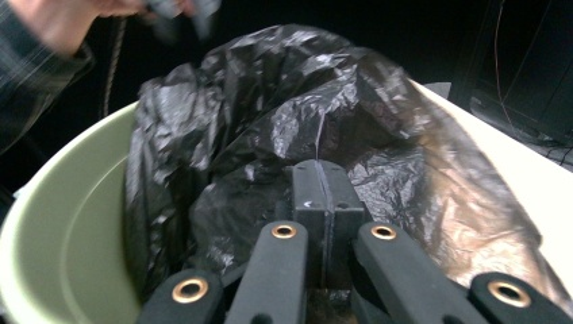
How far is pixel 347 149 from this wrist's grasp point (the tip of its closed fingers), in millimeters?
78

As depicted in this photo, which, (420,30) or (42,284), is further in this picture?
(420,30)

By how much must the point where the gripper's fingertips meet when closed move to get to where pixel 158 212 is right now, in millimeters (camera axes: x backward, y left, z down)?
(-93, 98, 29)

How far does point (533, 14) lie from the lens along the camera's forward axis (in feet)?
3.868

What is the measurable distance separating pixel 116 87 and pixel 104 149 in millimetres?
1052

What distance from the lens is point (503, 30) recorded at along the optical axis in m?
1.268

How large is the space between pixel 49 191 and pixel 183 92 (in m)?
0.104

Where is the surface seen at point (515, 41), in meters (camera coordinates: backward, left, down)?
(-1.259, -0.991, -0.522)

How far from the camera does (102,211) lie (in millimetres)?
203

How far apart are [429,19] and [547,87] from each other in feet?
1.911

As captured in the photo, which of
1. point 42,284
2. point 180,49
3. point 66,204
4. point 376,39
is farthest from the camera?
point 376,39

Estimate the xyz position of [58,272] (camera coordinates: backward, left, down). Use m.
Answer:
(-0.151, 0.118, 0.057)

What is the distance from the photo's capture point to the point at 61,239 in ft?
0.544

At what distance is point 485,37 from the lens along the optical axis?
4.267 feet

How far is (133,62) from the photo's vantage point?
1.055 meters

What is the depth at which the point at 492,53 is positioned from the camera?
4.394ft

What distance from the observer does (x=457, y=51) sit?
1.428 meters

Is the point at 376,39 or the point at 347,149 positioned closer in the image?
the point at 347,149

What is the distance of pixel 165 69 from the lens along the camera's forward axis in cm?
110.1

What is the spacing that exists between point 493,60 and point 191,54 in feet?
4.412

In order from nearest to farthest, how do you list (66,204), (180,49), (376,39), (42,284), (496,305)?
1. (496,305)
2. (42,284)
3. (66,204)
4. (180,49)
5. (376,39)

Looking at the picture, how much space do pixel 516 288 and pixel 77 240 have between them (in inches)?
8.35

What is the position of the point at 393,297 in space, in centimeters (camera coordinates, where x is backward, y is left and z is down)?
(-5.5, -2.0, 2.6)

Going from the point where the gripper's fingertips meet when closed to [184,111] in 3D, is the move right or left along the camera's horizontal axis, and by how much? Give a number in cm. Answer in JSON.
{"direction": "left", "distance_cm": 8.3}

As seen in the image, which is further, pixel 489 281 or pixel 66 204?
pixel 66 204

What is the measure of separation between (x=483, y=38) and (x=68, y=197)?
5.314 ft

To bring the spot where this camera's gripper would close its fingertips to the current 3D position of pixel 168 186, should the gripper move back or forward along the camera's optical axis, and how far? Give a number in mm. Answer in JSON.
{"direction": "forward", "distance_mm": 93}
